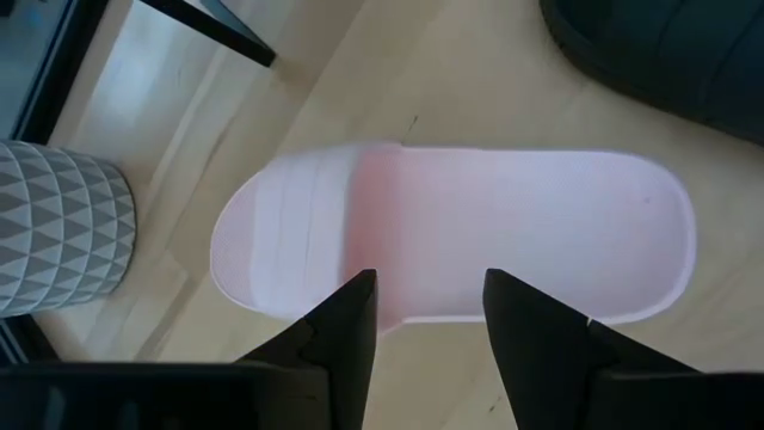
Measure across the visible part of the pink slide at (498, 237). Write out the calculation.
Real size ≈ 24.6 cm
Endpoints: (213, 237), (695, 237)
Size in pixels = 695 - 213 = 482 px
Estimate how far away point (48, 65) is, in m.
0.352
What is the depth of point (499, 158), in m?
0.180
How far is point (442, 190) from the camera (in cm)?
18.7
